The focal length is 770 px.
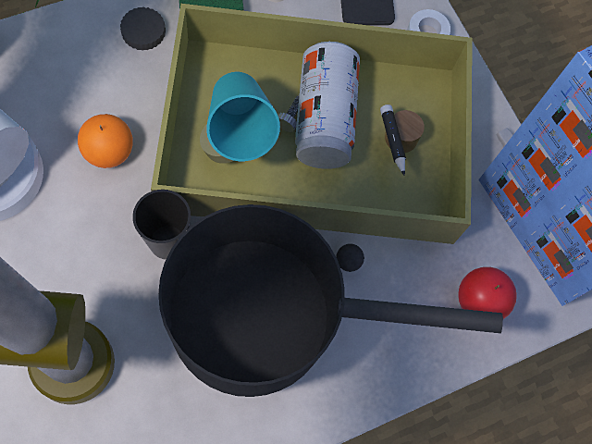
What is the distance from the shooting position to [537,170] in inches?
34.94

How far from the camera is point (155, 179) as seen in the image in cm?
90.8

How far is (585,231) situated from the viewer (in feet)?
2.812

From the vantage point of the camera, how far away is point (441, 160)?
3.372 ft

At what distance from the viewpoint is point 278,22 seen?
3.294 feet

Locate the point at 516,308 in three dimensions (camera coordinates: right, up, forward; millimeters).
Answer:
(275, -108, 970)

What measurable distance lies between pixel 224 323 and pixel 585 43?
4.671 feet

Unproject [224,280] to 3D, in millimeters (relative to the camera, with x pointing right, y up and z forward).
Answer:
(-88, -72, 946)

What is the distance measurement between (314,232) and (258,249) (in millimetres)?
126

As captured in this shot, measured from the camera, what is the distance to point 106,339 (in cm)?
88.2

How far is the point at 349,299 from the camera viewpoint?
33.04 inches

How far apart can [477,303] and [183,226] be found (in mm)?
362

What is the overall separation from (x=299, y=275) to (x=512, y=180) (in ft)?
0.935

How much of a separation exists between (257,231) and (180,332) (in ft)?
0.496

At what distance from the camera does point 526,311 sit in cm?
96.9

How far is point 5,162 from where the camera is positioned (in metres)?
0.869

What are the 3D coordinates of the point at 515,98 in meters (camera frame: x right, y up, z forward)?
(0.531, 0.298, 1.880)
